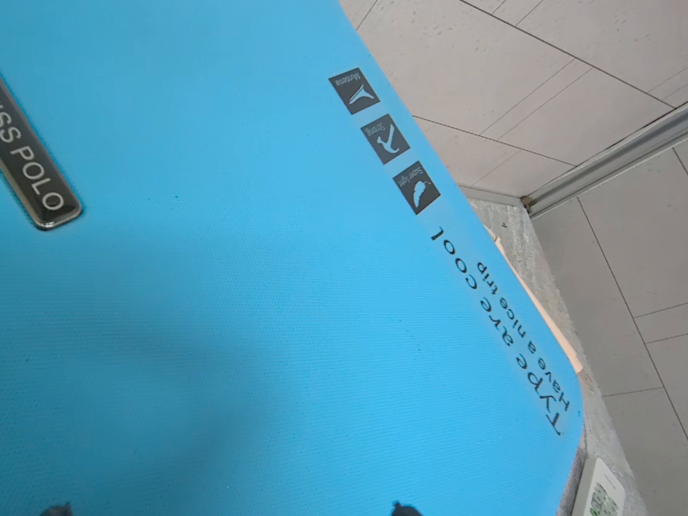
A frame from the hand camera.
Operator: distance the spot at column 25, row 48 and the spot at column 28, row 179
I need it in inches. Answer in JSON.
Robot: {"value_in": 2.0}
Operator: How far from the camera would you say the spot at column 325, row 388 is? I need it in inches. Answer in JSON.
Robot: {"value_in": 5.9}
Operator: does the spot at column 446, row 86 exceed 15 in in distance from the camera
Answer in JSON.
Robot: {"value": true}
Operator: What's the camera depth reading for the spot at column 25, row 48? I need it in inches. Answer in JSON.
Robot: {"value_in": 4.9}
